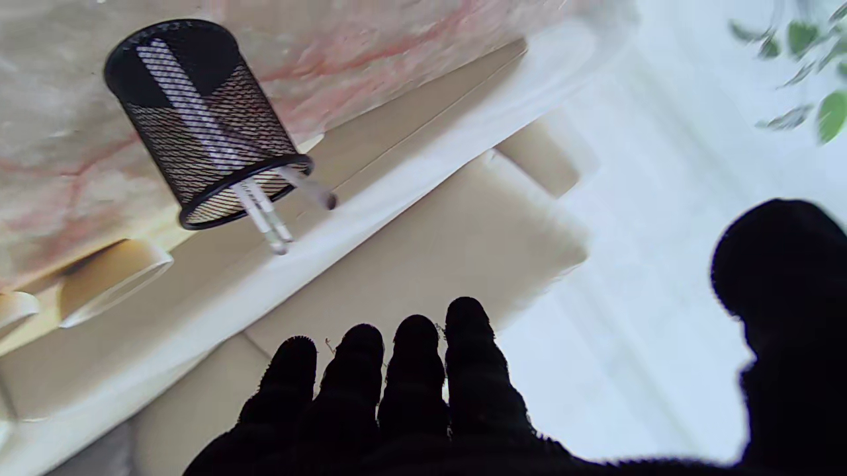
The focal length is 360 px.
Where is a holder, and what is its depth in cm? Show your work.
Location: (201, 125)
Edges: (161, 174), (270, 104)
Apparent span = √((270 - 161)² + (174 - 104)²) = 130 px
Physical span ≈ 7.4 cm
Distance = focal length × physical span / apparent span = 360 × 7.4 / 130 = 20.5 cm
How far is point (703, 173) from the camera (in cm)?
62.3
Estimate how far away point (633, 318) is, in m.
0.551
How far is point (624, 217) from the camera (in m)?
0.578
